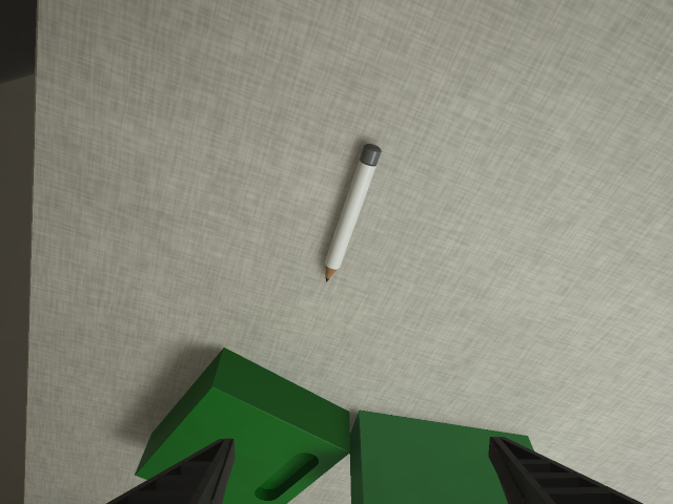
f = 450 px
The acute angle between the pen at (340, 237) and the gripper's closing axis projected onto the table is 73°.
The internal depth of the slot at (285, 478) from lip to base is 1.0 cm.
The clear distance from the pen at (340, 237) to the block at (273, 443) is 9.7 cm.
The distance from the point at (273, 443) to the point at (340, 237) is 17.0 cm.
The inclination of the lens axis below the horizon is 59°.
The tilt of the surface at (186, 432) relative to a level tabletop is 0°.
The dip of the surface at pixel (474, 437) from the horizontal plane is 90°.
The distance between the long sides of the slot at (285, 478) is 2.1 cm.
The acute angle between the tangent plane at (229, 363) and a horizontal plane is 90°.
